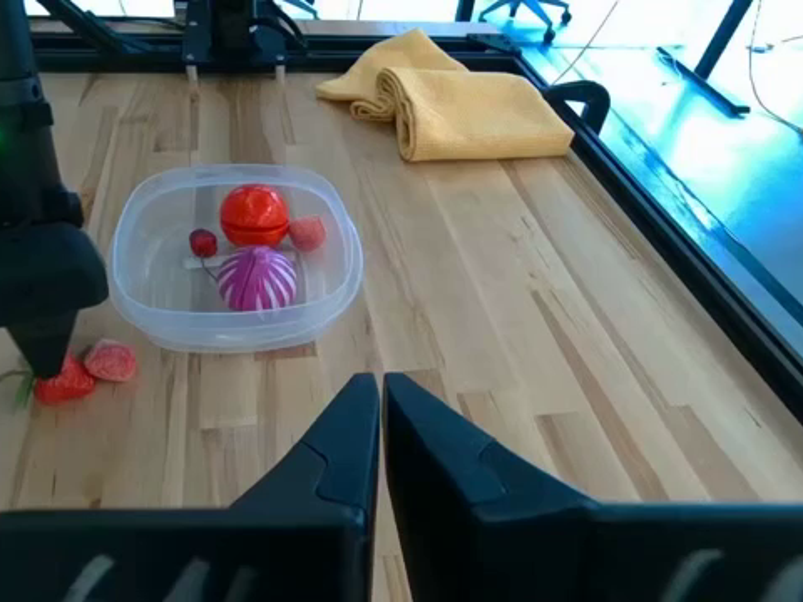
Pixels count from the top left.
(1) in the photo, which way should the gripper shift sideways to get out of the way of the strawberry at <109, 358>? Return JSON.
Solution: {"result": "right"}
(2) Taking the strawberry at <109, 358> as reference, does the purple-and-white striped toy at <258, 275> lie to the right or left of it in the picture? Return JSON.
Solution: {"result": "right"}
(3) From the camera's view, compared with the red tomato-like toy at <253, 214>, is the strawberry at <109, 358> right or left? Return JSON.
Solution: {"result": "left"}
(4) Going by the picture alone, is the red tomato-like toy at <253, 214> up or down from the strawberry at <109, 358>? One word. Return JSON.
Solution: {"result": "up"}
